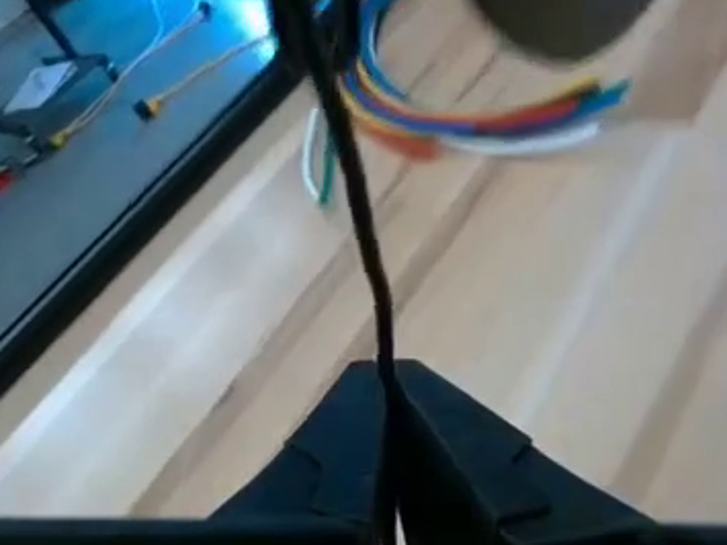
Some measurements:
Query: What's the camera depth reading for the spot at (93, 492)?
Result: Maybe 288 millimetres.
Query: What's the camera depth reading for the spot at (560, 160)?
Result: Maybe 331 millimetres.
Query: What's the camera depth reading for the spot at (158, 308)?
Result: Maybe 365 millimetres.
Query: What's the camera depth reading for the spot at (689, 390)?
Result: Maybe 228 millimetres.
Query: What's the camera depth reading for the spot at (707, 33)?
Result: Maybe 358 millimetres.
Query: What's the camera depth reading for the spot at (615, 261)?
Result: Maybe 276 millimetres.
